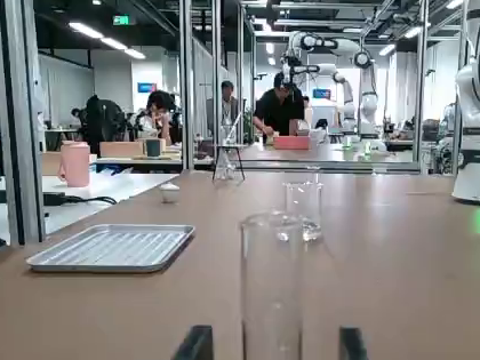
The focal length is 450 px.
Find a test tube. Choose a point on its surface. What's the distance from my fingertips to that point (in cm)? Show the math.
Where the fingertips would meet: pixel (276, 346), depth ≈ 15.6 cm
Test tube: pixel (272, 266), depth ≈ 13.2 cm
Forward = object depth - fingertip depth = 13.2 - 15.6 = -2.4 cm
Right of the fingertips ≈ 0.0 cm
Down from the fingertips ≈ -3.2 cm
Total distance = sqrt(forward^2 + right^2 + down^2) = sqrt((-2.4)^2 + 0.0^2 + (-3.2)^2) = 4.0 cm
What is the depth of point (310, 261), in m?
0.690
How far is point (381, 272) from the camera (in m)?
0.639
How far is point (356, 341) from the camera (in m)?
0.132
